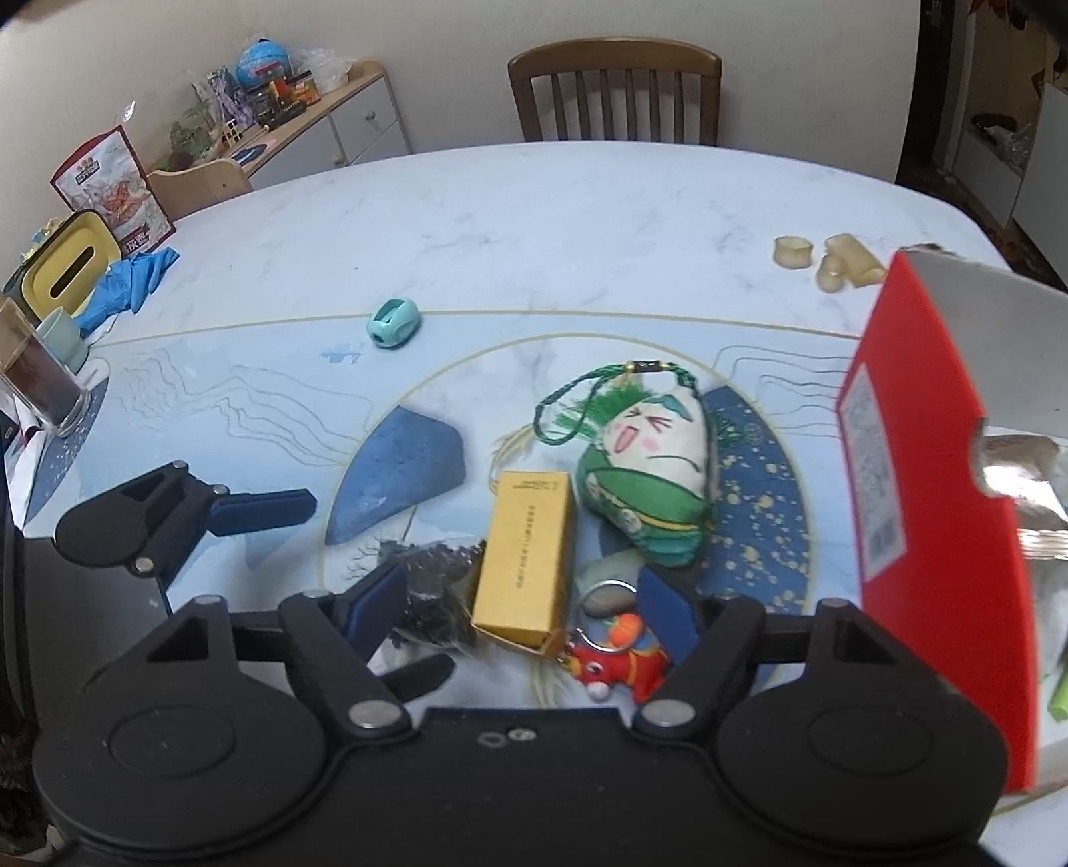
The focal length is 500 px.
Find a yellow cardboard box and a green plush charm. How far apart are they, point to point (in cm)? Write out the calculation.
Yellow cardboard box: at (528, 551), depth ≈ 19.5 cm
Green plush charm: at (645, 480), depth ≈ 18.1 cm
Difference across the image ≈ 5.2 cm
Depth difference = 19.5 - 18.1 = 1.4 cm
Distance = sqrt(difference across the image^2 + depth difference^2) = sqrt(5.2^2 + 1.4^2) = 5.4 cm
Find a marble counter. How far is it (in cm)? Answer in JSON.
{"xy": [535, 220], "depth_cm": 38.9}
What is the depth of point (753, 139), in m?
0.931
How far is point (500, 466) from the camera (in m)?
0.259
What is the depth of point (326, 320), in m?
0.360
